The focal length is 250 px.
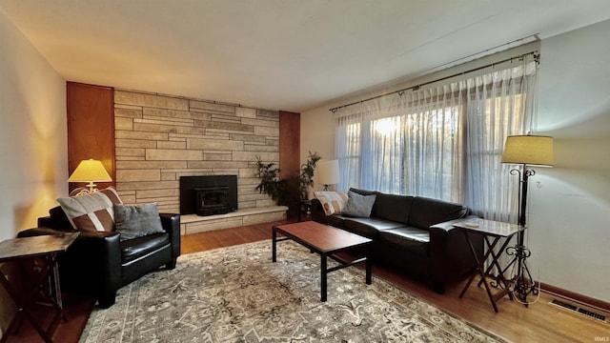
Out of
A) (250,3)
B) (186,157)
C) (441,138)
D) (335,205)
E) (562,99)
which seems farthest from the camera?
(186,157)

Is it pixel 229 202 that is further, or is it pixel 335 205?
pixel 229 202

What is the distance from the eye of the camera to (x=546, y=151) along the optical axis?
2.10 meters

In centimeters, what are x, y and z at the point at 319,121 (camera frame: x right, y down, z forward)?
(32, -108, 535)

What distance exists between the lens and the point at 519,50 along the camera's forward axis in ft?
8.26

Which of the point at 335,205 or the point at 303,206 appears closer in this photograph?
the point at 335,205

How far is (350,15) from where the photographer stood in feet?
6.61

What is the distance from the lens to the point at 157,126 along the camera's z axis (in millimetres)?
4352

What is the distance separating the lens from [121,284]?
7.15 feet

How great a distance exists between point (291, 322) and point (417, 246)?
1.44 m

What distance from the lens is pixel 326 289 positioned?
220 cm

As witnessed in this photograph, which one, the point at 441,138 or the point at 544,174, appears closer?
the point at 544,174

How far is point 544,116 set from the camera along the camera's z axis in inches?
94.7

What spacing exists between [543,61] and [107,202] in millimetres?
4566

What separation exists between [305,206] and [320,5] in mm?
3778

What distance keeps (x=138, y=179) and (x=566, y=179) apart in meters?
5.57

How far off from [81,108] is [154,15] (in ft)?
9.36

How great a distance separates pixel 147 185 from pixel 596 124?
5.67 metres

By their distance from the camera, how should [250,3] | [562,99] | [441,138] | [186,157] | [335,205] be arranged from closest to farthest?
[250,3], [562,99], [441,138], [335,205], [186,157]

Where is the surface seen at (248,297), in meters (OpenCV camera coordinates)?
(-0.51, 1.14, 2.25)

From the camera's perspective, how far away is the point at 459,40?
2.41m

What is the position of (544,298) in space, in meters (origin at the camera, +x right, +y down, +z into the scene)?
(2.18, 1.16, 2.26)

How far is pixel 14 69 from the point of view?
85.6 inches
